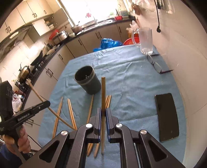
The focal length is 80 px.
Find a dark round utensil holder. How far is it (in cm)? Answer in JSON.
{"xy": [88, 80], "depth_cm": 27.1}
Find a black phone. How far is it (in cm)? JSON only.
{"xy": [166, 116], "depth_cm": 17.8}
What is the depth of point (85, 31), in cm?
114.0
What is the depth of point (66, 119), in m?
0.315
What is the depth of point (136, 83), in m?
0.297
